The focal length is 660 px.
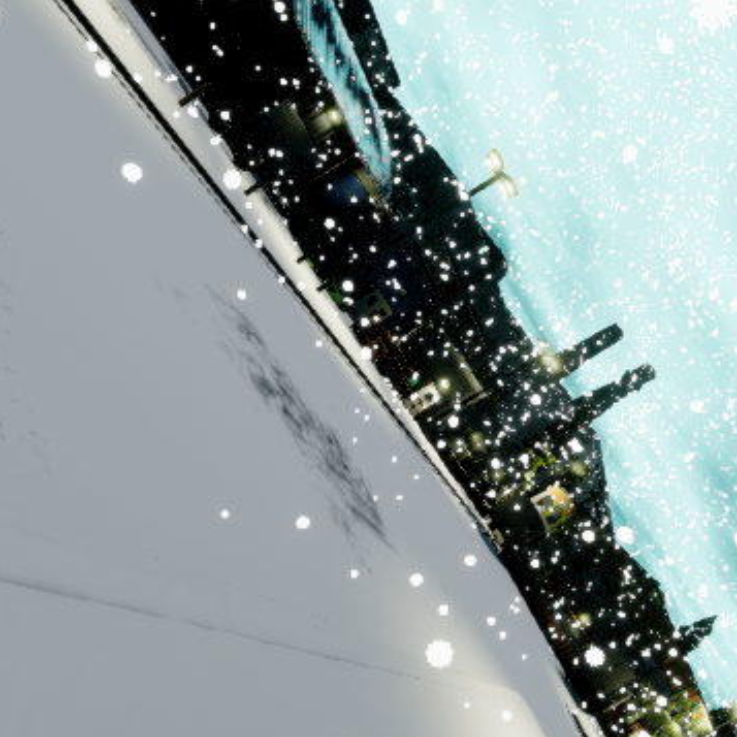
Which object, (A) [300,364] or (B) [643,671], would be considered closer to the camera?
(A) [300,364]

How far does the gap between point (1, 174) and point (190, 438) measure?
3.24 m

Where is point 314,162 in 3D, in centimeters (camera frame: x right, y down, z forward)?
(-312, -1276, 4576)

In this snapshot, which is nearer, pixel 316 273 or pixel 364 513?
pixel 364 513

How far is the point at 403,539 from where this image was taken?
16335 millimetres

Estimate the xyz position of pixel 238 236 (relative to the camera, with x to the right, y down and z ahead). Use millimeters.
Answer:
(-3665, -3662, 20762)

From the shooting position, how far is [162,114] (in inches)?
743

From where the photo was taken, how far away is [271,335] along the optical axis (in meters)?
16.3

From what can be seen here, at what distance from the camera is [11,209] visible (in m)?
7.34

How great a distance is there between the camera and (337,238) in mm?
44472

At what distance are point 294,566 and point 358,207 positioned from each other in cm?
3876

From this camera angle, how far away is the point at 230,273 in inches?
635

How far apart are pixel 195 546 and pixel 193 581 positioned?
0.64 m

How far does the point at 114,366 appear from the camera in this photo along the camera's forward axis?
7.19 m

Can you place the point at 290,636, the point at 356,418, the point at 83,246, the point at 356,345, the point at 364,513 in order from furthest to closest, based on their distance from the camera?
the point at 356,345
the point at 356,418
the point at 364,513
the point at 83,246
the point at 290,636

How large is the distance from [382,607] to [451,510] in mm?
23542

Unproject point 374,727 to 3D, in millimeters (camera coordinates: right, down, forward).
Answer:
(59, 3853, 6594)

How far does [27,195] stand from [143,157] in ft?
24.1

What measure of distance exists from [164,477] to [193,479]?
1.97ft

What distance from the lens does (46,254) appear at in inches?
292

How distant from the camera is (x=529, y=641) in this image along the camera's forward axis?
32.5 metres

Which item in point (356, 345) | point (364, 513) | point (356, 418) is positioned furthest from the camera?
point (356, 345)

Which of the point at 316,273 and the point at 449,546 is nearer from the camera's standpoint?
the point at 449,546
